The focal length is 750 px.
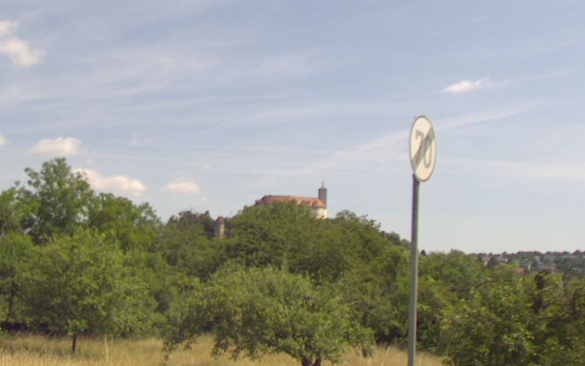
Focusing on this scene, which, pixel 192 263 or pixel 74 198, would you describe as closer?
pixel 74 198

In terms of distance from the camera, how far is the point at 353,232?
239 ft

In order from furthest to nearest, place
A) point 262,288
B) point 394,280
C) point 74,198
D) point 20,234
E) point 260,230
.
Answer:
point 260,230
point 394,280
point 74,198
point 20,234
point 262,288

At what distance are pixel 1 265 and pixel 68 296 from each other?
41.8 feet

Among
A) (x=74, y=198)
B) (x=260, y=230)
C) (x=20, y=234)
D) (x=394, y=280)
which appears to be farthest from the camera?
(x=260, y=230)

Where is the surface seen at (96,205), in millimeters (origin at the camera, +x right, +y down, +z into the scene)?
(-14563, 1509, 54662)

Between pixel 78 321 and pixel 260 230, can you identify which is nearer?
pixel 78 321

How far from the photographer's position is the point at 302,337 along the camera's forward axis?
69.2 feet

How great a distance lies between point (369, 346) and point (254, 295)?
477 centimetres

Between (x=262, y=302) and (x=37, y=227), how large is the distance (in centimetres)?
3686

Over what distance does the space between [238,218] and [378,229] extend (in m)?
13.0

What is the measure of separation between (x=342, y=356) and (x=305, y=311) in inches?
110

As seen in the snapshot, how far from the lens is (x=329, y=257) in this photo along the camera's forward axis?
6134 cm

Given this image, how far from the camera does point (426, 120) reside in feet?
23.9

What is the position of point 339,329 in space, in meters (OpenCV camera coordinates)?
(1.30, 4.08, 21.86)

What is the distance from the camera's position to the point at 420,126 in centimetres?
715

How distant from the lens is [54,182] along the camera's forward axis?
53.1m

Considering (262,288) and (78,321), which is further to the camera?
(78,321)

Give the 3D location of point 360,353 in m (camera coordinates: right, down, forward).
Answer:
(2.17, 5.44, 25.17)

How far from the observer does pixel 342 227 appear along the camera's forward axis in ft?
240

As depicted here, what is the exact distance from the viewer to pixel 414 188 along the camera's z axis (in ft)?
23.2

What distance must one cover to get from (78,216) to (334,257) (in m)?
20.7

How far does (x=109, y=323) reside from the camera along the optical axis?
28.4 meters
